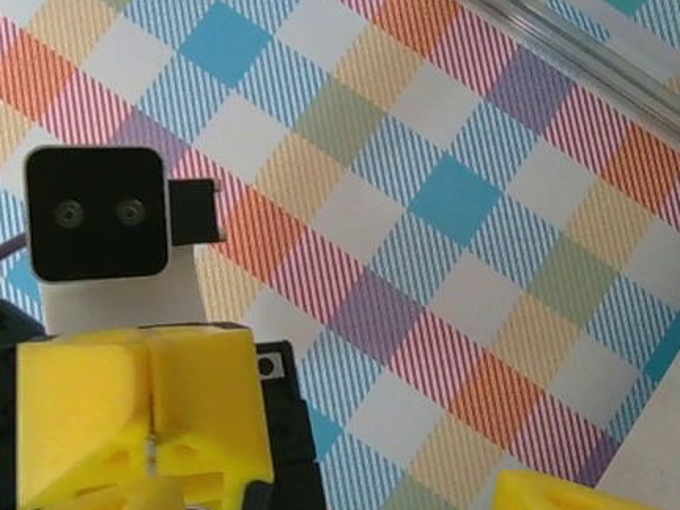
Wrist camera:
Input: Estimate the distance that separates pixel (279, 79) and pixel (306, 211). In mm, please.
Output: About 171 mm
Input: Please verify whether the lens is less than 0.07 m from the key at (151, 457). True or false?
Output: False
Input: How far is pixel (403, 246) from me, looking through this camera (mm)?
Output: About 758 mm
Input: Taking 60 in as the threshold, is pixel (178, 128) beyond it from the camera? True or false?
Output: False
